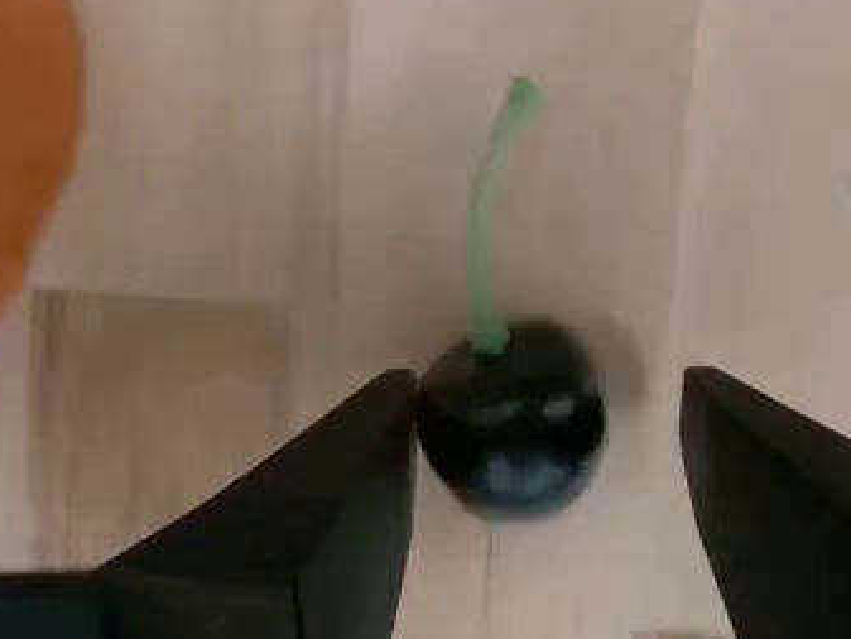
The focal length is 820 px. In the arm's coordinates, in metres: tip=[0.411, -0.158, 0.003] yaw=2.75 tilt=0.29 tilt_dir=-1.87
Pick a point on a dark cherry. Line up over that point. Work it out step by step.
Dark cherry: at (516, 425)
Spot straight below the gripper: (561, 399)
Error right in the picture: about -0.007 m
Error up in the picture: about 0.000 m
Picture right, in the arm's axes = (cos(yaw), sin(yaw)) = (cos(2.75), sin(2.75)) = (-0.924, 0.382)
Picture up, in the arm's axes = (-sin(yaw), cos(yaw)) = (-0.382, -0.924)
Move = error right * picture right + error up * picture up = -0.007 * (-0.924, 0.382) + 0.000 * (-0.382, -0.924) = (0.006, -0.003) m
New position = tip + move = (0.411, -0.158) + (0.006, -0.003) = (0.417, -0.161) m
Distance to move = sqrt(0.006^2 + (-0.003)^2) = 0.007 m
Lined up before the move (within 0.02 m)? 0.007 < 0.02, so yes
